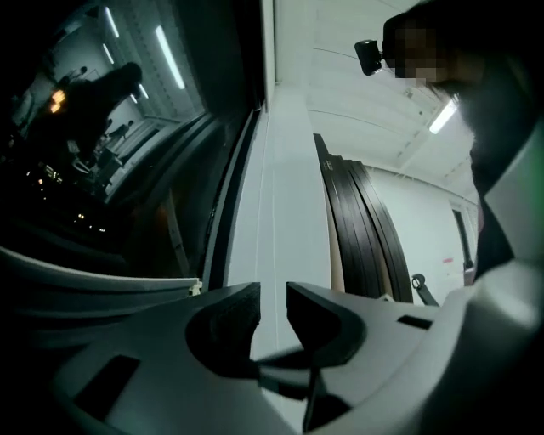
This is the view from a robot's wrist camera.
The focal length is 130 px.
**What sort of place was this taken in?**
It looks like an indoor space with white walls, a white ceiling and tube lighting, beside a dark window.

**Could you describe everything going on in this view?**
A gripper with two dark fingertips reaches into view from the bottom, in front of a pale vertical panel. On the left is a dark glass pane with reflections of lights and a dark figure, and on the right are several dark, curved slats or panels standing upright. A person in dark clothing, with a blurred-out face, is at the upper right in a white room with a bright tube light.

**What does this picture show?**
It shows a wide-angle view past a gripper's two dark fingertips, with a dark window on the left and a person in a white room on the right.

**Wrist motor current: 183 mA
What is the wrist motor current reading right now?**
The wrist motor current is 183 mA.

**Could you estimate how much farther the white wall at (x=289, y=170) is from the camera than the spot at (x=249, y=228), in millimetres? A rough figure will do.**
75 millimeters

**How far off is the spot at (x=288, y=207) from whoever took this picture, in millimetres? A rough figure will do.**
350 millimeters

**Do you think the spot at (x=385, y=280) or the spot at (x=371, y=187) is closer to the camera?**
the spot at (x=385, y=280)

